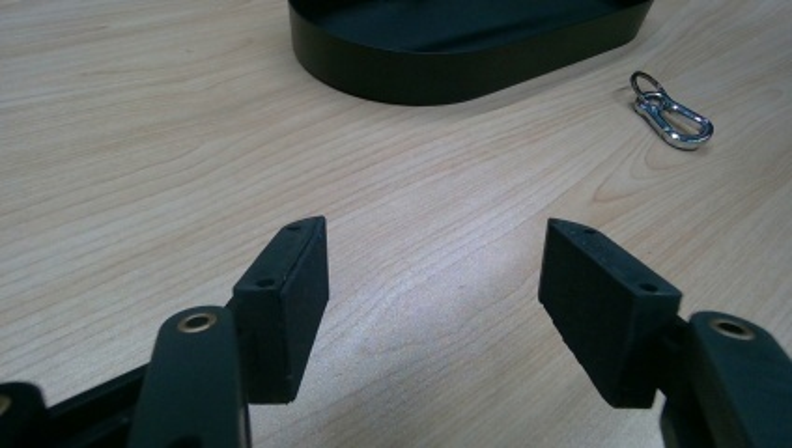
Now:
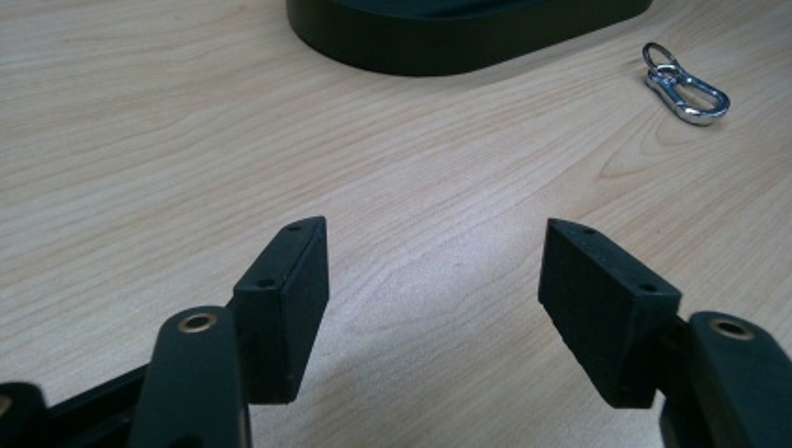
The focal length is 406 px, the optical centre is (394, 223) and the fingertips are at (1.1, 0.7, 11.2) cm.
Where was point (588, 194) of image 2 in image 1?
[583, 217]
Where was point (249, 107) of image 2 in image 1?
[259, 136]
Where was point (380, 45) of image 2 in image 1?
[382, 77]
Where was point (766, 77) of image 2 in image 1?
[748, 103]
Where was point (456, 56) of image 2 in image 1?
[455, 86]
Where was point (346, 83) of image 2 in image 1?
[351, 112]
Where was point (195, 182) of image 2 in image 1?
[210, 209]
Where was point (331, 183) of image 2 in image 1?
[339, 210]
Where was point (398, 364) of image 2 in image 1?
[407, 384]
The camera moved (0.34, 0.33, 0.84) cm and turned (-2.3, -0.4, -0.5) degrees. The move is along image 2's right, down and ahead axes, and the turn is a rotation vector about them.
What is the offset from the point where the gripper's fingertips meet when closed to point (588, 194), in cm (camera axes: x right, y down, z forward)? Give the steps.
Same point in image 1: (583, 217)
Lens distortion: small
With the camera's turn undone = (583, 217) rotated by (2.3, 0.4, 0.5) degrees = (587, 202)
Parallax in y = 202 − 194 = 8 px, too small to triangulate
Depth ≈ 17.0 cm
Right of the camera = (x − centre x) × depth ÷ focal length = (588 − 394) × 17.0 ÷ 406 = 8.1 cm
Down from the camera = (y − centre y) × depth ÷ focal length = (194 − 223) × 17.0 ÷ 406 = -1.2 cm
From the fingertips = (right, down, depth) − fingertips = (8.1, -1.2, 17.0) − (1.1, 0.7, 11.2) = (7.0, -1.9, 5.8) cm
Would the fingertips close on that exact spot? no
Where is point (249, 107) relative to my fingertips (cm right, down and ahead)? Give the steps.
Same point in image 1: (259, 136)
Lens distortion: small
With the camera's turn undone = (259, 136) rotated by (2.3, 0.4, 0.5) degrees = (262, 118)
Parallax in x = 262 − 249 = 13 px
Pixels from centre = 262 − 394 = -132 px
Depth = (focal length × move right − pixels from centre × move ahead) ÷ parallax = (406 × 0.34 − (-132) × 0.84) ÷ 13 = (138.04 − (-110.88)) ÷ 13 = 248.92 ÷ 13 = 19.1 cm
Right of the camera = (x − centre x) × depth ÷ focal length = (249 − 394) × 19.1 ÷ 406 = -6.8 cm
Down from the camera = (y − centre y) × depth ÷ focal length = (107 − 223) × 19.1 ÷ 406 = -5.5 cm
From the fingertips = (right, down, depth) − fingertips = (-6.8, -5.5, 19.1) − (1.1, 0.7, 11.2) = (-7.9, -6.2, 7.9) cm
Would the fingertips close on that exact spot? no
